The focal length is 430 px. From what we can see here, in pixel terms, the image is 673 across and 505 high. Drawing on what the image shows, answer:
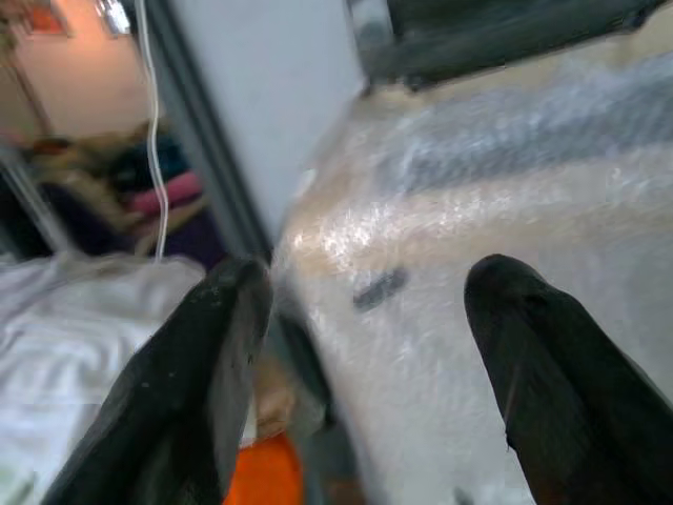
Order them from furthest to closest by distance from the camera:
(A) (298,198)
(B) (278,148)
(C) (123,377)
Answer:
(B) (278,148), (A) (298,198), (C) (123,377)

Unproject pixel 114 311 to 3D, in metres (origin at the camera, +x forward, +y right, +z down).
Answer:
(0.381, -0.205, 0.055)

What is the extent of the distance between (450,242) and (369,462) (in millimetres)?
272

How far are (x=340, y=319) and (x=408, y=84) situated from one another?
0.42 m

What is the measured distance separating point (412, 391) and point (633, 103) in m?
0.28

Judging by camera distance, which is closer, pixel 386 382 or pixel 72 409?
pixel 72 409

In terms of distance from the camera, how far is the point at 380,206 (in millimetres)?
344

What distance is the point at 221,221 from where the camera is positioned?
0.94 meters

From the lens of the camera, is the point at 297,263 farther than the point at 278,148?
No

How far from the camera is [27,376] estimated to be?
340 mm

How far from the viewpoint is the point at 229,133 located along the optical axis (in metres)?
0.89

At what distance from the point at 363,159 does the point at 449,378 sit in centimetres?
20.2

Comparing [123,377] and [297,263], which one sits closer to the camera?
[123,377]

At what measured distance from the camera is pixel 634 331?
0.31 meters

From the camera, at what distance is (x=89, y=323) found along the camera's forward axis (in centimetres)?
36.9

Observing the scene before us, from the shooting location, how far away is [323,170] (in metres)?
0.39

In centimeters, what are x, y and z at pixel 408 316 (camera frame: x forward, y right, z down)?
(36.2, 5.6, 5.6)

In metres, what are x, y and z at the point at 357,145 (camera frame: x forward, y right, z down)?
(0.385, 0.013, -0.094)

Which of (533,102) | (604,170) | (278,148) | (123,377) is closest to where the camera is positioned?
(123,377)

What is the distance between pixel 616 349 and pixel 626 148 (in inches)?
10.72

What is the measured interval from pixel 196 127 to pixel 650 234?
0.80 meters

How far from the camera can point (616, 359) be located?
0.07m

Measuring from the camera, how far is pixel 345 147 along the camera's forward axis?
1.291 feet
